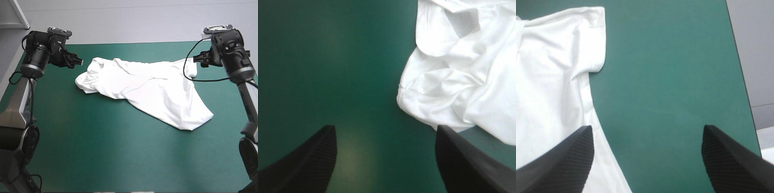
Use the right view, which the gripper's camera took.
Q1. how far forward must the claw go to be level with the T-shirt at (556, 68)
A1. 22.2 centimeters

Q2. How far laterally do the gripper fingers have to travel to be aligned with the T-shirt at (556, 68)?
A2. 14.9 centimeters left

